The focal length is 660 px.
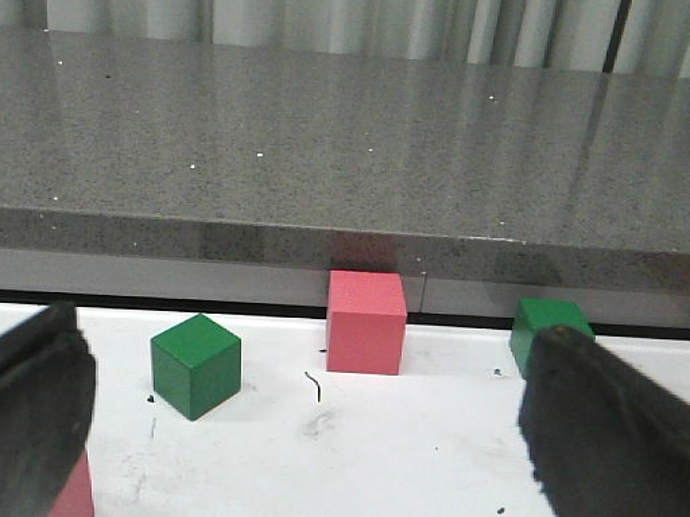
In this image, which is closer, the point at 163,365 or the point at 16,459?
the point at 16,459

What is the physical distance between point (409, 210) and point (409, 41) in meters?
0.606

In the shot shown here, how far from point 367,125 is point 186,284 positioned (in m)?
0.319

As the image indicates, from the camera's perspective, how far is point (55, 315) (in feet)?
0.296

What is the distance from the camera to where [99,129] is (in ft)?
2.320

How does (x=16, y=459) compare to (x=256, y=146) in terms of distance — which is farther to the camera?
(x=256, y=146)

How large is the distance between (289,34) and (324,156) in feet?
1.735

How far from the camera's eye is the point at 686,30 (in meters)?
1.115

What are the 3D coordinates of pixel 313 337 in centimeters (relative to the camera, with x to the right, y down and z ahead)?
(-2.8, 6.8, 58.2)

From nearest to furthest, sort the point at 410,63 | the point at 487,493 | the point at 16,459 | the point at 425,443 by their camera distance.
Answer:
the point at 16,459 → the point at 487,493 → the point at 425,443 → the point at 410,63

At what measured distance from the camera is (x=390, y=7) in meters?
1.098

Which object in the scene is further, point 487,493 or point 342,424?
point 342,424

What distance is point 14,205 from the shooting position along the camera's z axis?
0.545 m

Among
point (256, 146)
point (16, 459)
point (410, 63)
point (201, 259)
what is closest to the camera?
point (16, 459)

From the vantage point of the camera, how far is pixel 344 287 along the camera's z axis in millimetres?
545

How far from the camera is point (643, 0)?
42.53 inches

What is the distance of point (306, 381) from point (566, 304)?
0.229 m

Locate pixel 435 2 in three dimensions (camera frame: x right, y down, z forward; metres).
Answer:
(0.150, -0.421, 1.067)

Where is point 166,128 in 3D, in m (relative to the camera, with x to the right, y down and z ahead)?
(-0.200, -0.146, 0.728)

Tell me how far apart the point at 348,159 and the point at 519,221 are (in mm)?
191

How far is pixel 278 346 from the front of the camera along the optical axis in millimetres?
567

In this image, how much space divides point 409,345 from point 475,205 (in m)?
0.145

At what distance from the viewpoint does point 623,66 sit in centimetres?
113.8
